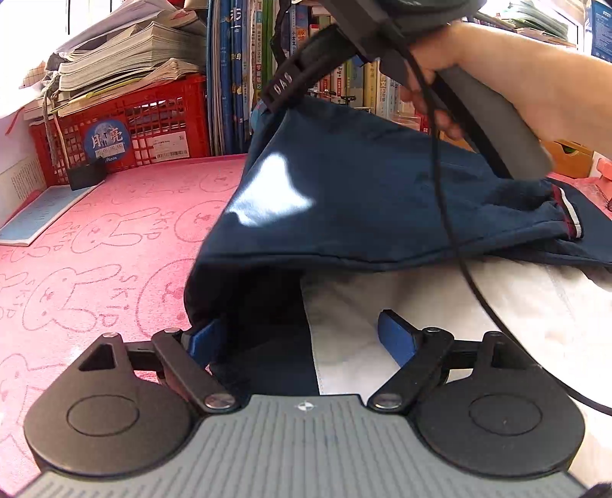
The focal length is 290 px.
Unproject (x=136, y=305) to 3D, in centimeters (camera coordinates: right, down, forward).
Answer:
(-11.5, 3.9, 16.8)

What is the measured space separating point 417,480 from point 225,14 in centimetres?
46.6

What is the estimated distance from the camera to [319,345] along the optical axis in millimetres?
141

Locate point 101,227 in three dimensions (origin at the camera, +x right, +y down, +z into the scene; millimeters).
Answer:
(-222, -23, 254)

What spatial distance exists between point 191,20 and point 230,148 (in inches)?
8.50

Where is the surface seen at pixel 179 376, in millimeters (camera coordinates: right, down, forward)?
(-35, 36, 69)

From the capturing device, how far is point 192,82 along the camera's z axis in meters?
0.33

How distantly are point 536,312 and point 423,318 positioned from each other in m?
0.09

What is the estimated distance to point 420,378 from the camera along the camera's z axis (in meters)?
0.07

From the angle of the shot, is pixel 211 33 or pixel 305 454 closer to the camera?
pixel 305 454

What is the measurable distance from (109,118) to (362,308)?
0.46 m

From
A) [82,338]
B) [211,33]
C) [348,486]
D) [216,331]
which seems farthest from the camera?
[211,33]

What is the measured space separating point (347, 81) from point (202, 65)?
22.6 cm

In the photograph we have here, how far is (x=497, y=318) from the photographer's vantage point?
143mm

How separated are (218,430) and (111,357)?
55 mm

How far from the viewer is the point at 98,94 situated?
25.5 centimetres

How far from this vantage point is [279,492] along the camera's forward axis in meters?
0.04

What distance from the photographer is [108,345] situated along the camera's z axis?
7.8 cm

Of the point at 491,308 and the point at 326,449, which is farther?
the point at 491,308

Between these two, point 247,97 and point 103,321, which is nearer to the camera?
point 103,321

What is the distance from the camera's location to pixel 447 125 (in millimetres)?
148

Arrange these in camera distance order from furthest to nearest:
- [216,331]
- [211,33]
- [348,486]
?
[211,33] → [216,331] → [348,486]

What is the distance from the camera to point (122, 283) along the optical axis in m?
0.18
